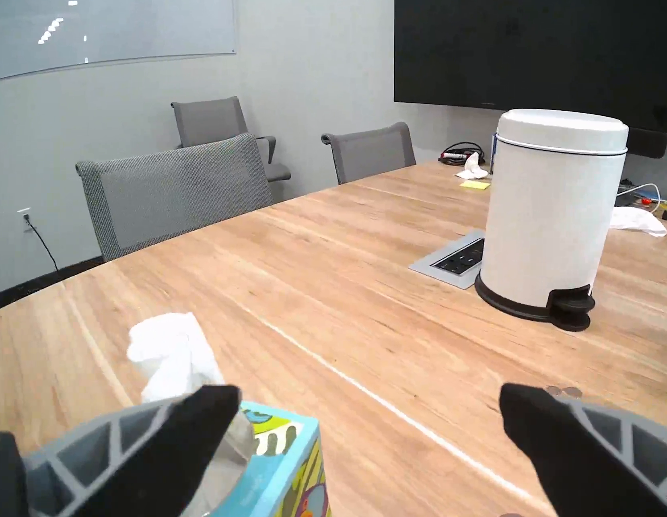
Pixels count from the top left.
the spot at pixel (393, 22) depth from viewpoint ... 151cm
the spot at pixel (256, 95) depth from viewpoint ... 261cm
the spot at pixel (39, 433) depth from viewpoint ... 38cm
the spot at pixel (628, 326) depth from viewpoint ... 49cm
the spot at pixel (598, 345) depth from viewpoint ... 46cm
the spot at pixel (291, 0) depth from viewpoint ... 208cm
